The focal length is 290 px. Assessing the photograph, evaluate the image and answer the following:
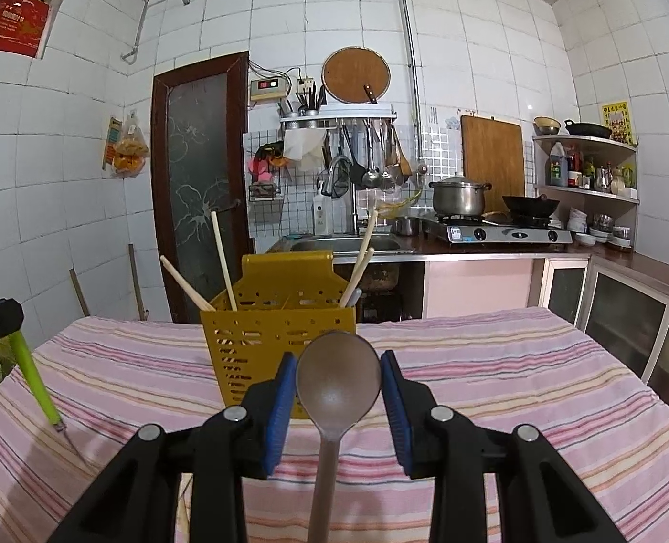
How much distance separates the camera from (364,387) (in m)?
0.11

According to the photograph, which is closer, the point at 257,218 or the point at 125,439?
the point at 125,439

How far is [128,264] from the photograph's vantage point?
1.59 meters

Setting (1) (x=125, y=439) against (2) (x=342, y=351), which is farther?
(1) (x=125, y=439)

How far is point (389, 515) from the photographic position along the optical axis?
16.5 cm

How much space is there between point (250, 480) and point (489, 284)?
3.854 ft

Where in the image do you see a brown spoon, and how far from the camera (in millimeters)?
(335, 398), 108 millimeters

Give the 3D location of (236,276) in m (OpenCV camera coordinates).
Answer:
(-0.579, 0.030, 1.672)

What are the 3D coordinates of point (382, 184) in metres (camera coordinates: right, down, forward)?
(0.243, -0.441, 1.439)

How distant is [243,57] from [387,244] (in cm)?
135.4

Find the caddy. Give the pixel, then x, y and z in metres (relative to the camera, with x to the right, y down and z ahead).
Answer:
[278, 340], at (-0.052, 0.065, 0.267)

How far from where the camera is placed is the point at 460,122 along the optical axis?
1.42 m

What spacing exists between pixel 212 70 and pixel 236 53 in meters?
0.18

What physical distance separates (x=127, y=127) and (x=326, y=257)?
1864mm

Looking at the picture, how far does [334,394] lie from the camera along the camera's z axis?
109mm

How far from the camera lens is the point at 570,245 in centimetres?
113.8

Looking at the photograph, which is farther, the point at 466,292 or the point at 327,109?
the point at 327,109

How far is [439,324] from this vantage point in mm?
467

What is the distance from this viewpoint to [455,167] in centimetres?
147.8
